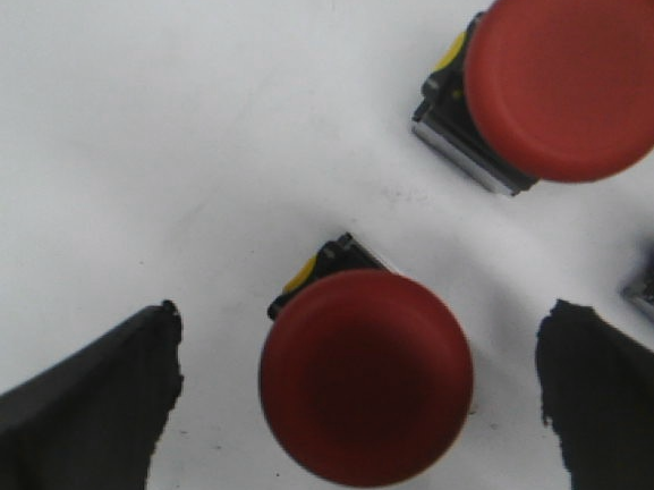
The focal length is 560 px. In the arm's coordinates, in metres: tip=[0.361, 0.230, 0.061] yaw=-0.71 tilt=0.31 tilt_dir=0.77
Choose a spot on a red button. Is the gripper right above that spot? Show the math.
Red button: pixel (575, 65)
Where the gripper would land: (362, 376)
Error right in the picture ≈ 0.034 m
Error up in the picture ≈ 0.061 m
Picture right, in the arm's axes = (cos(yaw), sin(yaw)) = (cos(-0.71), sin(-0.71)) = (0.758, -0.652)
Picture up, in the arm's axes = (-sin(yaw), cos(yaw)) = (0.652, 0.758)
Move = error right · picture right + error up · picture up = 0.034 · (0.758, -0.652) + 0.061 · (0.652, 0.758) = (0.066, 0.024) m
Goal = tip + move = (0.361, 0.230) + (0.066, 0.024) = (0.427, 0.254) m
Length of the move = √(0.066² + 0.024²) = 0.070 m
Lined up (within 0.02 m)? 0.070 ≥ 0.02, so no
